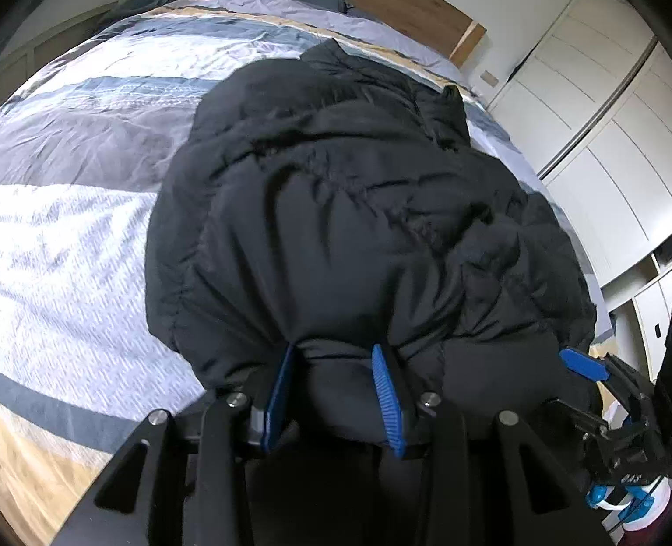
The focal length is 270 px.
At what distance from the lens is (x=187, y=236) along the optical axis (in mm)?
101

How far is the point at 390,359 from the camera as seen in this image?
3.66 inches

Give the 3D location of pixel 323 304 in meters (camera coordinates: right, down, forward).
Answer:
(-0.005, 0.012, 0.100)

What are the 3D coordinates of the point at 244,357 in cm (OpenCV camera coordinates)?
(-3.5, 3.2, 9.6)

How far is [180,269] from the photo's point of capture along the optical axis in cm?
10.0

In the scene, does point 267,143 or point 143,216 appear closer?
point 267,143

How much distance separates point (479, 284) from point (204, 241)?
0.395 ft

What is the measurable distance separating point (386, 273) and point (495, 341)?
65mm

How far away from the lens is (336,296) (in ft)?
0.33

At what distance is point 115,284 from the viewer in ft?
0.39

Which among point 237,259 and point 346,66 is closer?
point 237,259

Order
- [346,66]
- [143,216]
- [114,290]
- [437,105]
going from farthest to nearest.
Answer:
[437,105]
[346,66]
[143,216]
[114,290]

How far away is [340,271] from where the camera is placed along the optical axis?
0.10 meters

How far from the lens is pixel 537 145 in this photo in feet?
4.15

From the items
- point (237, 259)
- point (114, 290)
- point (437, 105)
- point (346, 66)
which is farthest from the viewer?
point (437, 105)

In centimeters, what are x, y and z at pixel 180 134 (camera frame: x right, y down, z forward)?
(-15.0, -13.5, 20.4)

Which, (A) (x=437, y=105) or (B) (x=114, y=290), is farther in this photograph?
(A) (x=437, y=105)

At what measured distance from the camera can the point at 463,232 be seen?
0.12 metres

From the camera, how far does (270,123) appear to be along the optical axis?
0.387 ft

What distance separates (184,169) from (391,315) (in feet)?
0.37

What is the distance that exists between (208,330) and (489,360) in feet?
0.40

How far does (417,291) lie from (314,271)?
0.04 metres

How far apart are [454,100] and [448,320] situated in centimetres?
43.9
